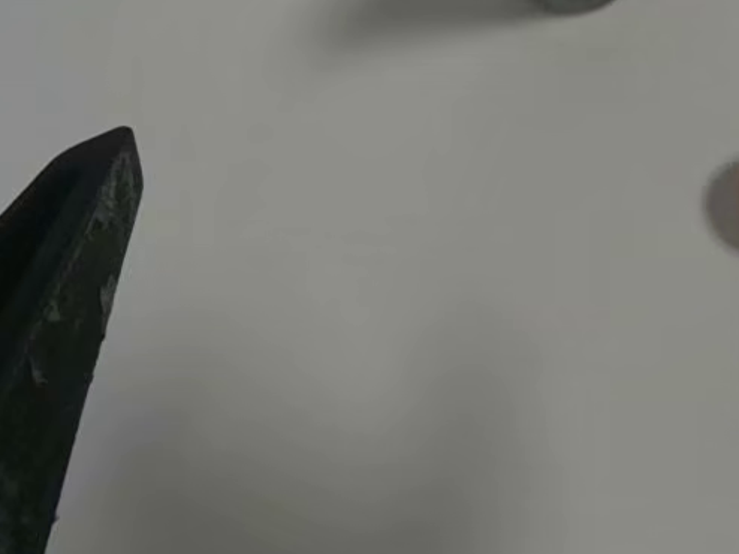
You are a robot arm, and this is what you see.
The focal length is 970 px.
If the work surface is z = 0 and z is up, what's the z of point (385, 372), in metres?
It's 0.000 metres up.
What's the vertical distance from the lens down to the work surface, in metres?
It's 0.309 metres up.
